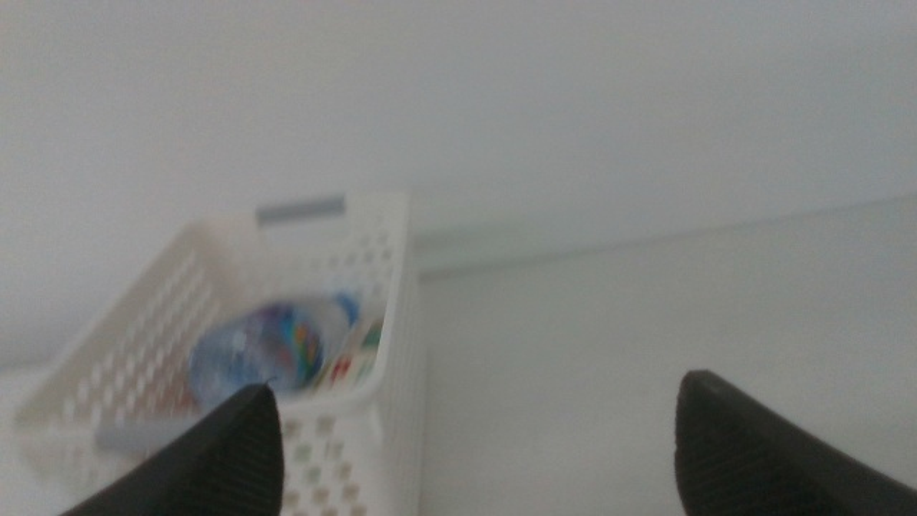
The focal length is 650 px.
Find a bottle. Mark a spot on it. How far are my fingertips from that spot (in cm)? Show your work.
Where the fingertips would meet: at (480, 427), depth ≈ 11.9 cm
Bottle: at (272, 349), depth ≈ 43.4 cm
Forward = object depth - fingertip depth = 43.4 - 11.9 = 31.5 cm
Right of the fingertips ≈ -12.8 cm
Down from the fingertips ≈ 3.0 cm
Distance = sqrt(forward^2 + right^2 + down^2) = sqrt(31.5^2 + (-12.8)^2 + 3.0^2) = 34.1 cm
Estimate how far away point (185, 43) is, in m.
0.54
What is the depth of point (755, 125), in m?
0.63
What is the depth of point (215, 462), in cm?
9.1
